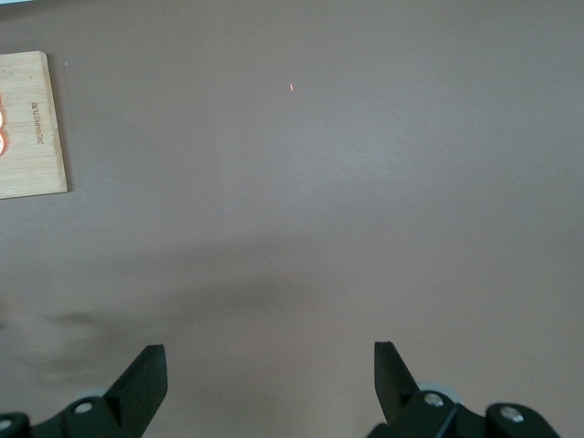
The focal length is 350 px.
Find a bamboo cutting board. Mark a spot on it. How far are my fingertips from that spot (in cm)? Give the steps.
Where the fingertips would meet: pixel (271, 349), depth ≈ 16.4 cm
Bamboo cutting board: pixel (31, 155), depth ≈ 61.5 cm
Forward = object depth - fingertip depth = 61.5 - 16.4 = 45.1 cm
Right of the fingertips ≈ -45.2 cm
Down from the fingertips ≈ -17.4 cm
Total distance = √(forward² + right² + down²) = √(45.1² + (-45.2)² + (-17.4)²) = 66.2 cm
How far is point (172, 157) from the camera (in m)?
0.621
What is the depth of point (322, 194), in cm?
62.1
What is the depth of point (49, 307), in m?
0.652
